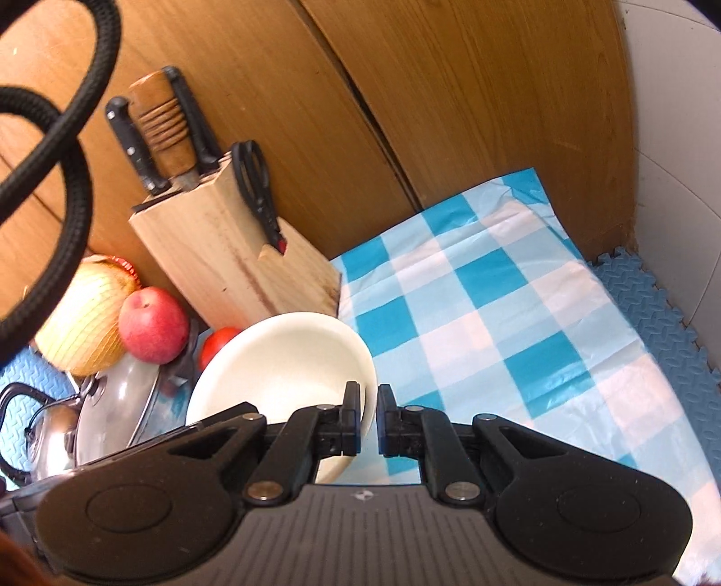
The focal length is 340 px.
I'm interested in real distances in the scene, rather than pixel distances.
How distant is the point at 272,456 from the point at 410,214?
373 millimetres

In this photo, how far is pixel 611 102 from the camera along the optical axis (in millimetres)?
285

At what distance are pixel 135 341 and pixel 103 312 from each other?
6.5 cm

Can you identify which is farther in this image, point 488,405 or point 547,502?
point 488,405

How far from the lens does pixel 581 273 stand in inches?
9.82

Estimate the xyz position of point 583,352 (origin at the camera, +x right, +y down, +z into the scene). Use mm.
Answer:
(165, 30, 212)

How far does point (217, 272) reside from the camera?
304 mm

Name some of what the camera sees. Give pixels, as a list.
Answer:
- kettle (45,433)

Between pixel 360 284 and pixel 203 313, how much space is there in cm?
18.2

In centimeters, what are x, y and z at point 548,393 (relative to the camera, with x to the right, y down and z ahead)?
(13.3, 5.8, 21.0)

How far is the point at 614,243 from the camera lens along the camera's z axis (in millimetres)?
485

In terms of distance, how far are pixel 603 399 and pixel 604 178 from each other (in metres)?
0.38

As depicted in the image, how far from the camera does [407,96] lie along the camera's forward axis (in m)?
0.28

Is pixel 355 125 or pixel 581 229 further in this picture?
pixel 581 229

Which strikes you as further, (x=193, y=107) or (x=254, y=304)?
(x=254, y=304)

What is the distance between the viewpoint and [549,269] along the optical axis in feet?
0.89

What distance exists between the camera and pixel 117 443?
0.912 ft

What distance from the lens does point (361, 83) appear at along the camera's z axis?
268 mm
